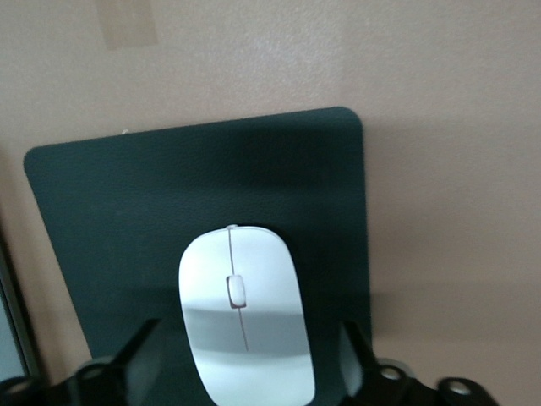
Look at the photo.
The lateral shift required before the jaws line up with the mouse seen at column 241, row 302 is 0.5 cm left.
